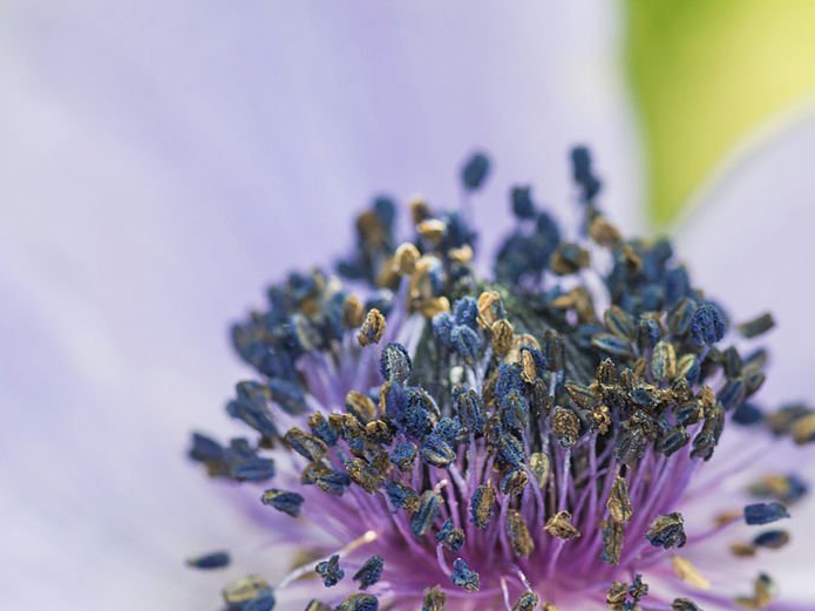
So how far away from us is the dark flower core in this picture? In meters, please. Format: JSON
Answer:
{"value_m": 0.080}
